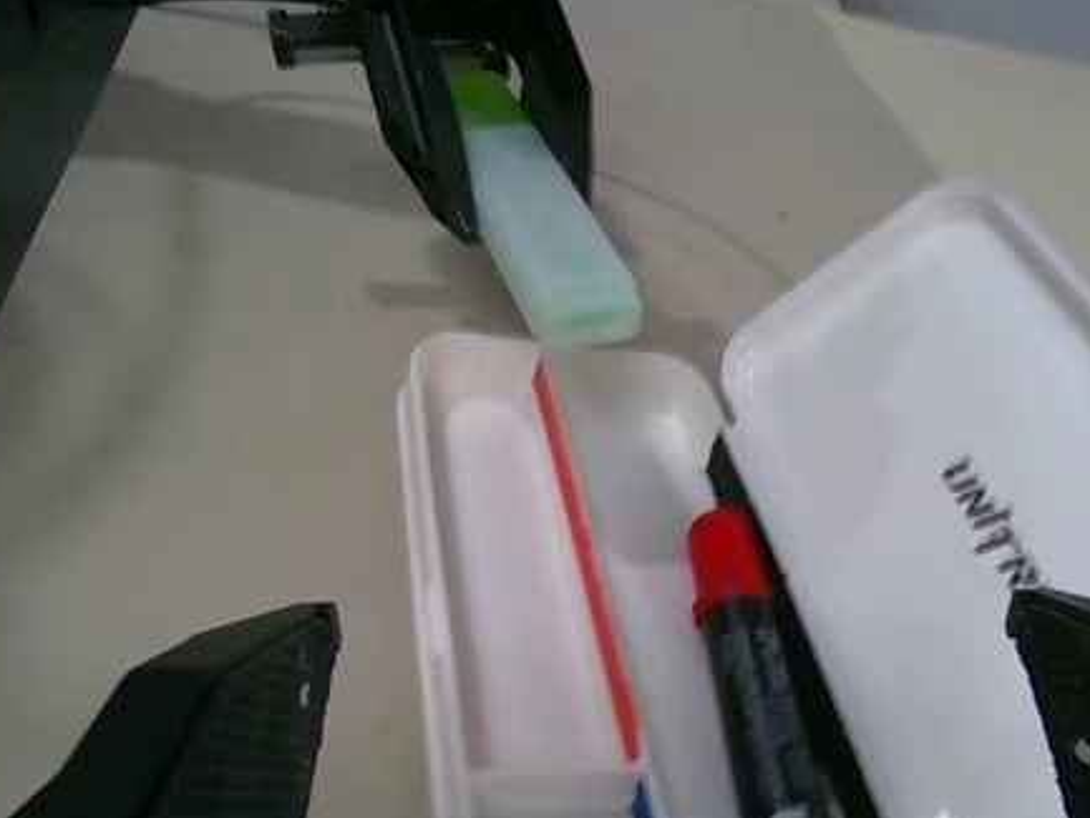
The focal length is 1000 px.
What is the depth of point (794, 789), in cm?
20.3
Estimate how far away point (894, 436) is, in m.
0.247
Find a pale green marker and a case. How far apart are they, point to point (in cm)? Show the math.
Pale green marker: at (575, 290), depth ≈ 24.1 cm
Case: at (955, 434), depth ≈ 23.5 cm
Gap across the image ≈ 9.7 cm
Depth gap = 24.1 − 23.5 = 0.6 cm
Total distance = √(gap across the image² + depth gap²) = √(9.7² + 0.6²) = 9.7 cm
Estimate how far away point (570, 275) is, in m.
0.242
